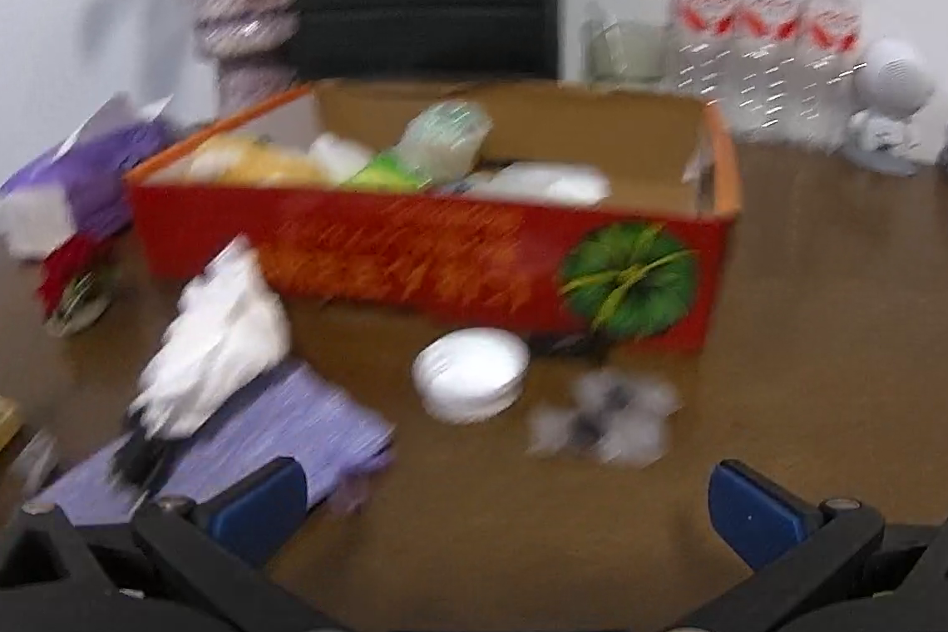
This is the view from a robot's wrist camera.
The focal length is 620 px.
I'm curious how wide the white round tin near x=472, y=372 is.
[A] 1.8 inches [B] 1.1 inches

A

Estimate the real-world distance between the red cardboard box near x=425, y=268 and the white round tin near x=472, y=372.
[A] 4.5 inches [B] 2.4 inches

B

